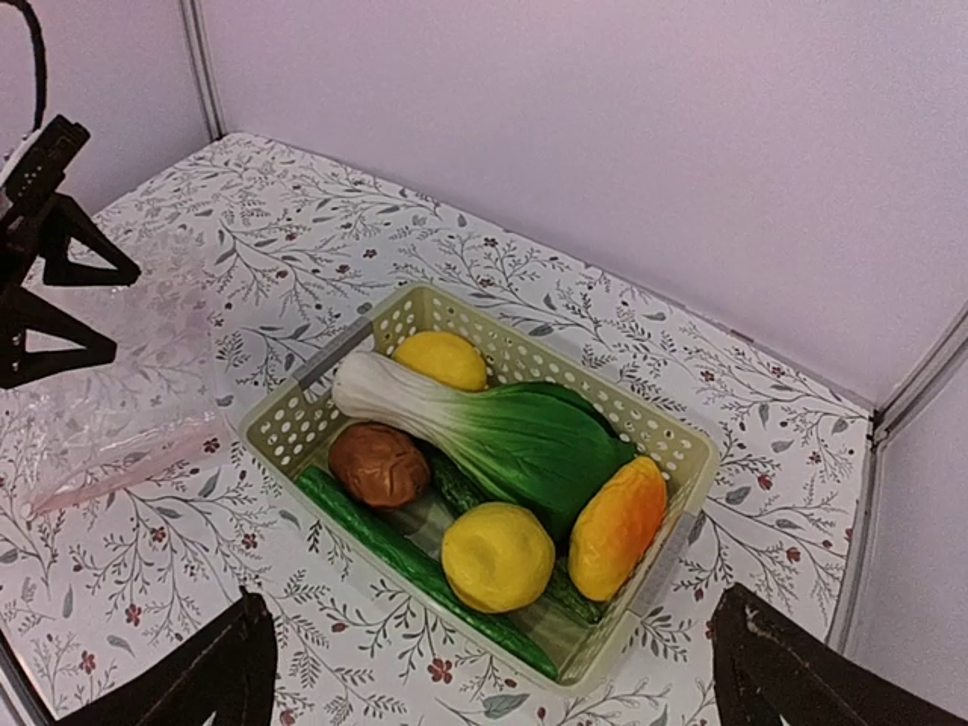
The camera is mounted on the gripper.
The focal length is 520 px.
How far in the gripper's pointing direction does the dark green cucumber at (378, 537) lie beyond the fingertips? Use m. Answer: 0.196 m forward.
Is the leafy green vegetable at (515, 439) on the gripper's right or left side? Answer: It's right for the leafy green vegetable at (515, 439).
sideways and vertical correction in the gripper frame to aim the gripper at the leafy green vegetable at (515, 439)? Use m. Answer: Shift 0.020 m to the right and 0.118 m down.
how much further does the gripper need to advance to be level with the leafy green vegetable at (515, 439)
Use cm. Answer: 24.0 cm or so.
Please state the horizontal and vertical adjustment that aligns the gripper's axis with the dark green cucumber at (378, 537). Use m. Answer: The in-plane displacement from the gripper axis to the dark green cucumber at (378, 537) amounts to 0.077 m to the left and 0.174 m down.
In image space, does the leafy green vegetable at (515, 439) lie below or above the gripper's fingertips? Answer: The leafy green vegetable at (515, 439) appears above the gripper's fingertips in the photo.
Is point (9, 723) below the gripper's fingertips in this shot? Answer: Yes.
